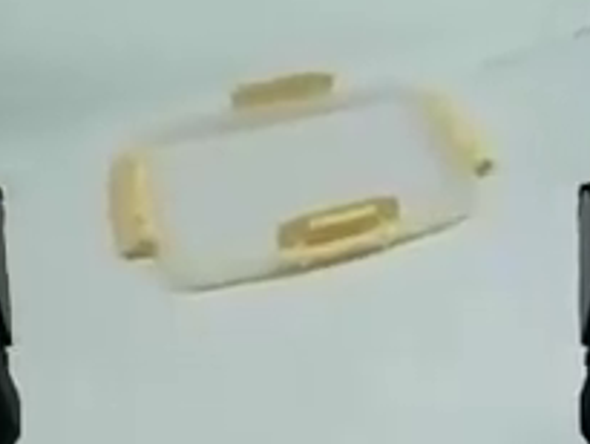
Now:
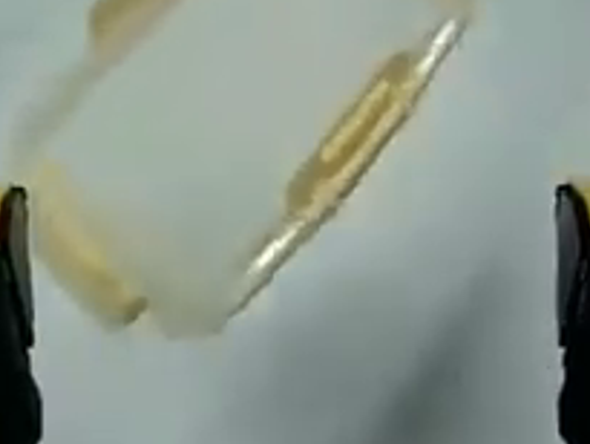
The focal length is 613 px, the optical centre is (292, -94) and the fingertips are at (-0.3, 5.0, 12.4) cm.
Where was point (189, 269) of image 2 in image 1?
[195, 249]
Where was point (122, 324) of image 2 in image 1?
[132, 256]
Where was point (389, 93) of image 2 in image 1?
[375, 218]
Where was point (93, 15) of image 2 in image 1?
[234, 93]
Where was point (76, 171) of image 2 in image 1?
[165, 165]
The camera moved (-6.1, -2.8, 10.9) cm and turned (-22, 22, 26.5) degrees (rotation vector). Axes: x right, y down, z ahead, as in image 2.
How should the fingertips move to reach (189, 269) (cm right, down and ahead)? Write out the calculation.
In image 1: (195, 249)
Lens distortion: significant, but it mostly cancels in the depth
Without the rotation = (195, 249) rotated by (22, -22, -26.5) degrees = (78, 64)
Disparity in y = 64 - 269 = -205 px
Pixels from centre = 64 - (-94) = 158 px
Depth = (focal length * move down - pixels from centre * move ahead) / disparity = (613 * (-2.8) - 158 * 10.9) / (-205) = (-1716.4 - 1722.2) / (-205) = -3438.6 / (-205) = 16.8 cm
Right of the camera ≈ -3.3 cm
Down from the camera ≈ 11.5 cm
From the fingertips = (right, down, depth) - fingertips = (-3.3, 11.5, 16.8) - (-0.3, 5.0, 12.4) = (-3.0, 6.5, 4.4) cm
Between the fingers? no
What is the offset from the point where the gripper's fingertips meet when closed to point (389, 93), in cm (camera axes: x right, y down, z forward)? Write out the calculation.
In image 1: (375, 218)
Lens distortion: too large to triangulate
Depth by eye ≈ 19.9 cm
Right of the camera ≈ 3.3 cm
Down from the camera ≈ 6.3 cm
From the fingertips = (right, down, depth) - fingertips = (3.3, 6.3, 19.9) - (-0.3, 5.0, 12.4) = (3.6, 1.3, 7.5) cm
Between the fingers? no
